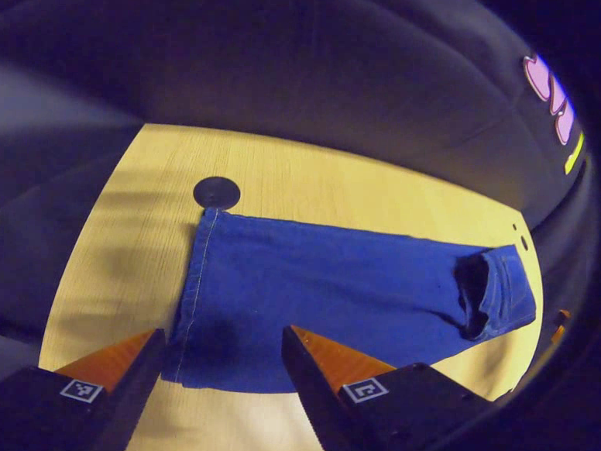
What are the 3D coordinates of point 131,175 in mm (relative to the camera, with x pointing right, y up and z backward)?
(-207, 73, -251)

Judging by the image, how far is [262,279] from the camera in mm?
239

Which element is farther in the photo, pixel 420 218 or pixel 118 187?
pixel 420 218

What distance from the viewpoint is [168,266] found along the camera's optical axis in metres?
0.214

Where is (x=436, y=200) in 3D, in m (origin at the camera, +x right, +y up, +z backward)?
(0.266, 0.050, -0.423)

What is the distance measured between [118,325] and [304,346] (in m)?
0.177

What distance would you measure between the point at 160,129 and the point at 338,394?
39.2 centimetres

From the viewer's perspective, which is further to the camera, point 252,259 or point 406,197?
point 406,197

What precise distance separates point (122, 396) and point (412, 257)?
1.151ft

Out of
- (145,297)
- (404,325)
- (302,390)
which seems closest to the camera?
(302,390)

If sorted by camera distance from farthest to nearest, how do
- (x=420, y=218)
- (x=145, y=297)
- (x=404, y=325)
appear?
(x=420, y=218)
(x=404, y=325)
(x=145, y=297)

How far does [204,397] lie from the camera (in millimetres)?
160

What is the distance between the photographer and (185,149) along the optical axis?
0.971ft

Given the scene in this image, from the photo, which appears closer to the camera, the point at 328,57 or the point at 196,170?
the point at 328,57

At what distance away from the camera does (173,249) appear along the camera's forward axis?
8.85 inches

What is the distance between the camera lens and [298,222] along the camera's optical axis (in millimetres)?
288

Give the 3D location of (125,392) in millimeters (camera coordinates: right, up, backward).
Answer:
(-58, -75, -56)

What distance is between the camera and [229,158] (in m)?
0.310

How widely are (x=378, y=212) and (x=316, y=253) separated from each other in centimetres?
13.2

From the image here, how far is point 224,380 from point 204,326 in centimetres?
6.1

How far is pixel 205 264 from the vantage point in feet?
0.735

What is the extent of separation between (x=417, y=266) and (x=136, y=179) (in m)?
0.394

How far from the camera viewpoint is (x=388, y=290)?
0.284 m
